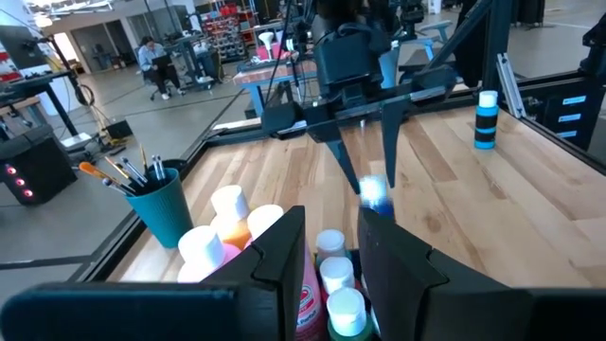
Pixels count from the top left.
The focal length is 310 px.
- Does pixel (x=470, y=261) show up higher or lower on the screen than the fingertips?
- lower
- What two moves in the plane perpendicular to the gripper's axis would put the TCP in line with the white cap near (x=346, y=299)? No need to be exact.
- 2cm to the right, 10cm down
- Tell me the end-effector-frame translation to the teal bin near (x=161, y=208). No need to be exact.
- 22cm to the left, 14cm down, 30cm forward
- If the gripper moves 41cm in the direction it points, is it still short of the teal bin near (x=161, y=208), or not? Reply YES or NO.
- NO
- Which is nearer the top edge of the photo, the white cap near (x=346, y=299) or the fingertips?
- the fingertips
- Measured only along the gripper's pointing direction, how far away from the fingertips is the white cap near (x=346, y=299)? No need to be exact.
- 8cm
